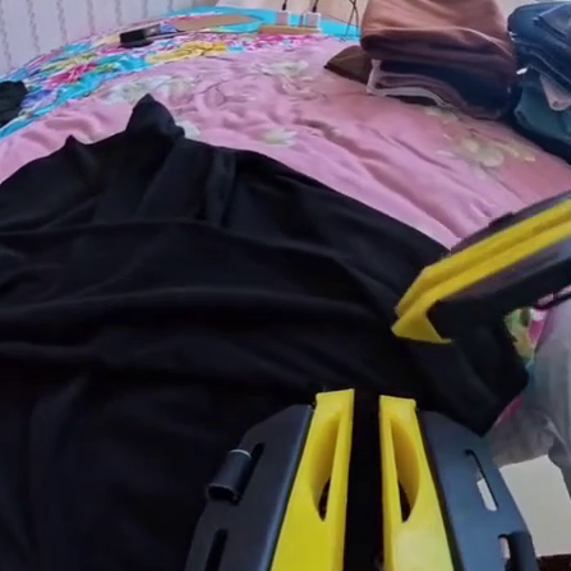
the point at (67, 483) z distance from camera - 0.181 m
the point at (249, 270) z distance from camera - 0.283 m
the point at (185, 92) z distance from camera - 0.608 m
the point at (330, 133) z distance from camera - 0.483 m
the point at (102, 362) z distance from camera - 0.231 m
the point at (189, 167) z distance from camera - 0.360 m
